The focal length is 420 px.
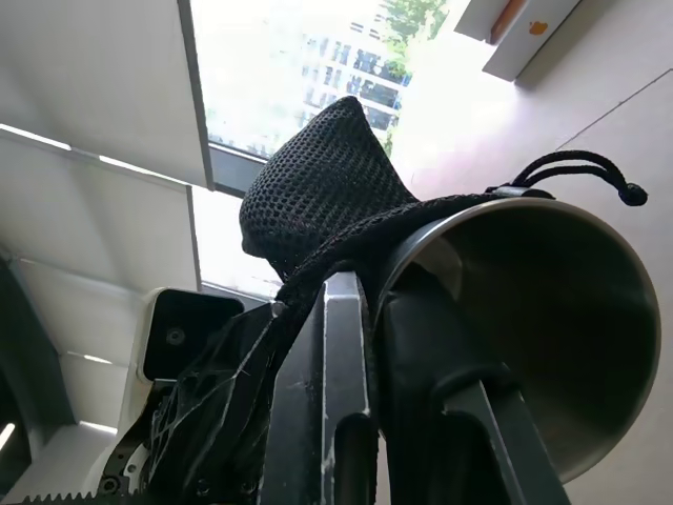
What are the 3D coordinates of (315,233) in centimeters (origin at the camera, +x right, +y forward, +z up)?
(-0.4, 12.8, 0.7)

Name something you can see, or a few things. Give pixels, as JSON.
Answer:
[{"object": "metal cup", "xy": [556, 326]}]

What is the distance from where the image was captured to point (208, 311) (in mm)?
191

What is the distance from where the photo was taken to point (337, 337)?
0.216ft

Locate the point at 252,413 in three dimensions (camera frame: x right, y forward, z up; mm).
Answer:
(-19, 101, -39)

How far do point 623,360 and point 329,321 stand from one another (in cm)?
6.5

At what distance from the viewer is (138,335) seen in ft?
0.601

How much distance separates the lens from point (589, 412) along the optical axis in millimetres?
96

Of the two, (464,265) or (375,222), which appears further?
(464,265)

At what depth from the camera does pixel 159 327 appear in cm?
17.9

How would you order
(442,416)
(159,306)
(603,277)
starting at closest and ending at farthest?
(442,416) < (603,277) < (159,306)

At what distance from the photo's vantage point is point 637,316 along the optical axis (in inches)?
3.29

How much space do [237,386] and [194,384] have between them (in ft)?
0.134

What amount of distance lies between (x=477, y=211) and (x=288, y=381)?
0.154ft

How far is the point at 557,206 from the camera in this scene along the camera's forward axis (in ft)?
0.252

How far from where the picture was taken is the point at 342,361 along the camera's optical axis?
0.062 metres

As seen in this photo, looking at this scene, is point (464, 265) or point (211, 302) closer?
point (464, 265)

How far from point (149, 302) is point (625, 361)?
0.569ft
